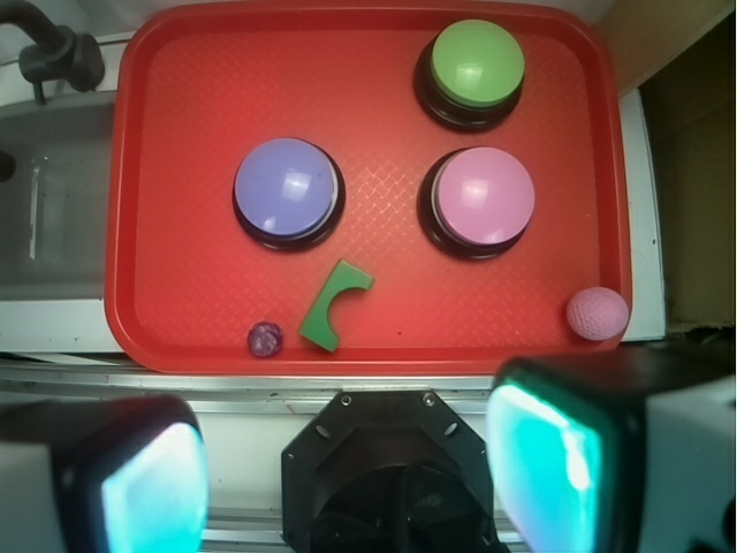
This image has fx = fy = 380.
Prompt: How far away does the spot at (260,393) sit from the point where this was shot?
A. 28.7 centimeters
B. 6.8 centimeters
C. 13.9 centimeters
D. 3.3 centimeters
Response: A. 28.7 centimeters

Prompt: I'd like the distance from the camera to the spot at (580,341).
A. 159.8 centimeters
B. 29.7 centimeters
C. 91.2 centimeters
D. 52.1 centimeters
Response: B. 29.7 centimeters

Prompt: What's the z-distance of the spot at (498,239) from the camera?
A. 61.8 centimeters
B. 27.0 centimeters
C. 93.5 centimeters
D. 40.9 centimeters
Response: B. 27.0 centimeters

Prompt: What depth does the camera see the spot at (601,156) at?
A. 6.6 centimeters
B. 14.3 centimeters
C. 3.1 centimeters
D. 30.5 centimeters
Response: D. 30.5 centimeters

